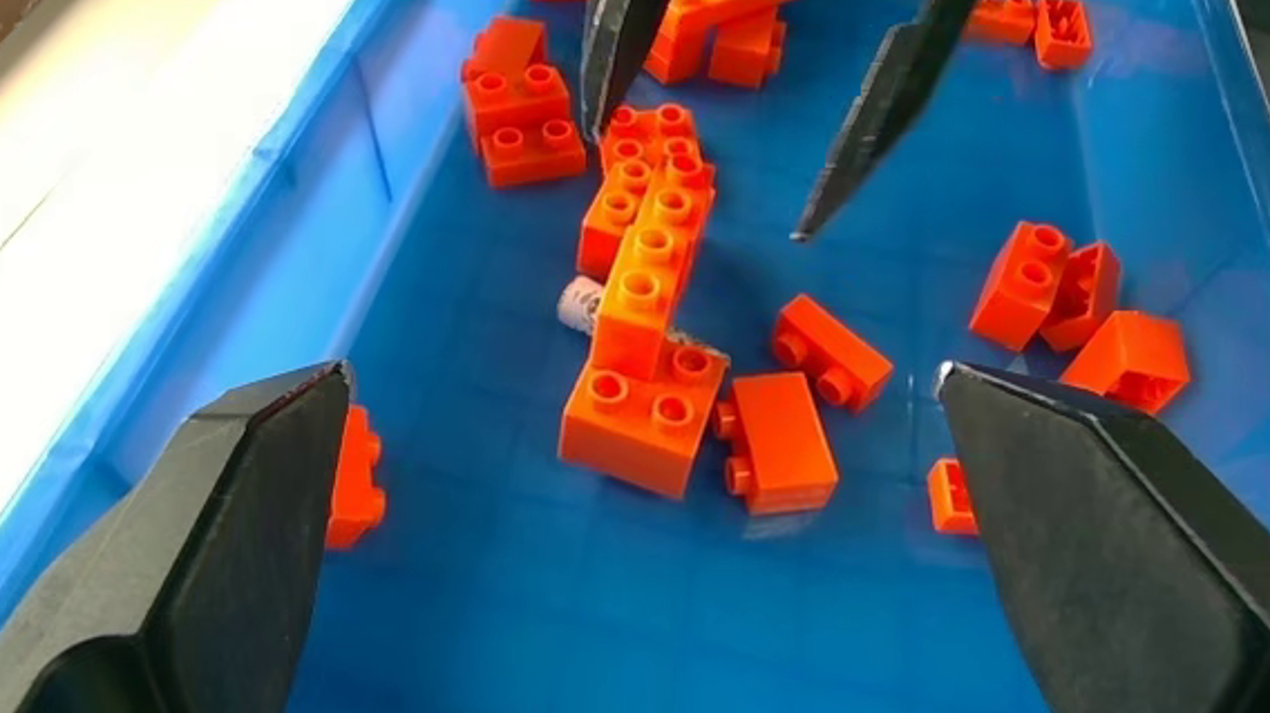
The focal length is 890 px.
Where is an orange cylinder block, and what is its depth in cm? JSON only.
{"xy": [781, 468], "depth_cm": 19.6}
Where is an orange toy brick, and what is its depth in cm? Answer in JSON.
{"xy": [1134, 363], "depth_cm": 19.8}
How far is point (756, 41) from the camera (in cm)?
28.4
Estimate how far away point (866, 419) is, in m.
0.219
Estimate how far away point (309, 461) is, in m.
0.088
